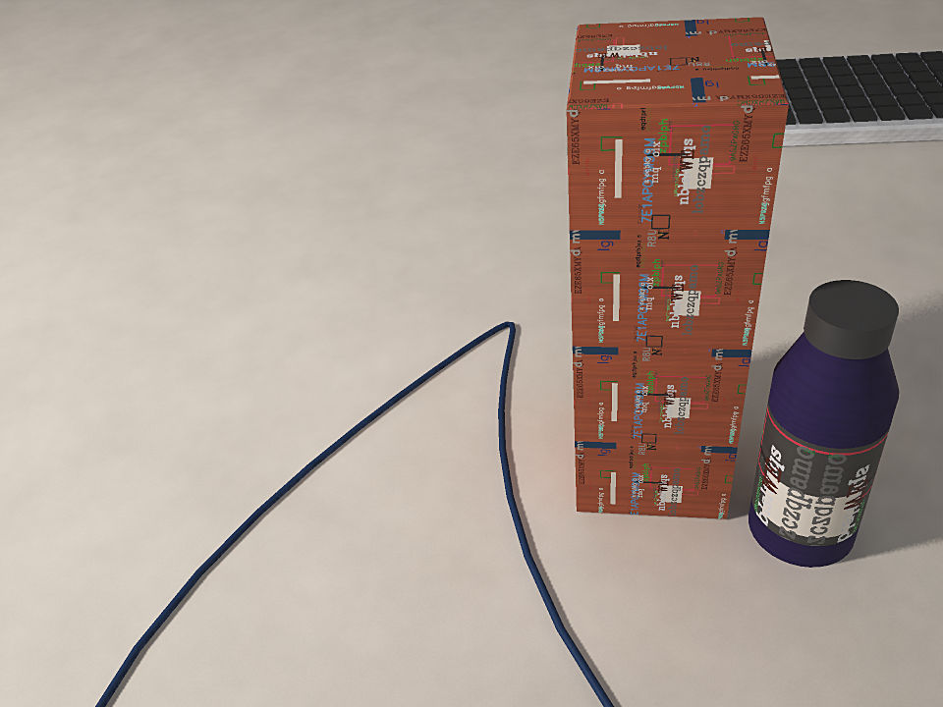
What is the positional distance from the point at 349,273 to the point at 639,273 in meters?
0.299

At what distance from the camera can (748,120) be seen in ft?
0.907

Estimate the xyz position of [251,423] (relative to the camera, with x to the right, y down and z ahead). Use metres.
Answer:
(-0.120, 0.038, 0.481)

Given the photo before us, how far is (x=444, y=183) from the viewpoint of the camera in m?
0.660

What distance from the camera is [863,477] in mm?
345

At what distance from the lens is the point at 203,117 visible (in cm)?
79.0

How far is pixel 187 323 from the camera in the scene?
1.824 ft

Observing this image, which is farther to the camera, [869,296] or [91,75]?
[91,75]

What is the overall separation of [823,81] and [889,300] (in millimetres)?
442

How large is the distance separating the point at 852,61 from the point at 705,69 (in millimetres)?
500

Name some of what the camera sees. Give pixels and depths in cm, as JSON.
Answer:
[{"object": "bottle", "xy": [826, 426], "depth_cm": 32.6}]

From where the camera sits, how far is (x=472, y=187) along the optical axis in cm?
65.2

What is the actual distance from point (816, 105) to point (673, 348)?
413 mm

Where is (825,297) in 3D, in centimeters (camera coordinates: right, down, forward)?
(12.9, -2.1, 32.0)

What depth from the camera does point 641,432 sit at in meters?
0.373

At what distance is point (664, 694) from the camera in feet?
1.123

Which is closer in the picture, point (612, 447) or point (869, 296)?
point (869, 296)

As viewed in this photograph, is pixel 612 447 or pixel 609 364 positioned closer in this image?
pixel 609 364
